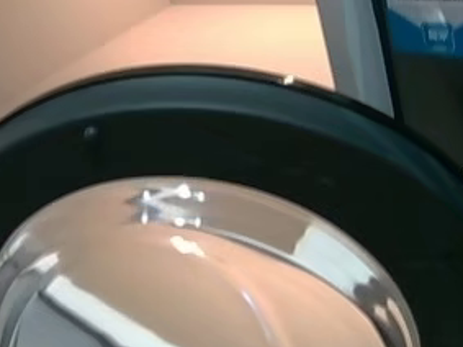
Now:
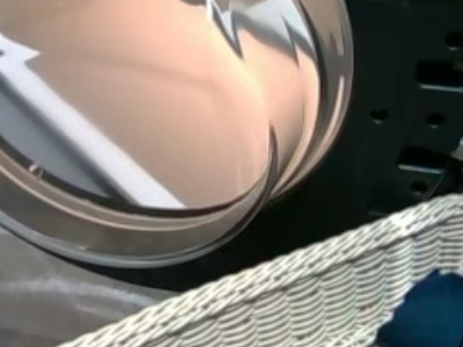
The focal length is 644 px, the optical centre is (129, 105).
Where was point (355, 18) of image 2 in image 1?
[401, 284]
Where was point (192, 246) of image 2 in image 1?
out of view
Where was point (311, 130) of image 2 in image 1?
out of view
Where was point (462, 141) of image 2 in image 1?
out of view
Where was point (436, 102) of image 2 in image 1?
out of view
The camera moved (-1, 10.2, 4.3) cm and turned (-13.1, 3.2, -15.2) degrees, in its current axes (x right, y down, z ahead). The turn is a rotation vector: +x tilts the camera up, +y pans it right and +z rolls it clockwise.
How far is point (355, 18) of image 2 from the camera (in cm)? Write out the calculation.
In image 1: (401, 284)
Lens distortion: small
With the camera's turn undone = (401, 284) rotated by (13.1, -3.2, 15.2) degrees = (315, 188)
Disparity in y = 188 − 18 = 170 px
Pixels from centre = 188 − 105 = 83 px
Depth = (focal length × move down − pixels from centre × move ahead) / disparity = (644 × 10.2 − 83 × 4.3) / 170 = (6568.8 − 356.9) / 170 = 6211.9 / 170 = 36.5 cm
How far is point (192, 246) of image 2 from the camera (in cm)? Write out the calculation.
In image 1: out of view, so can't triangulate
Depth ≈ 41.4 cm
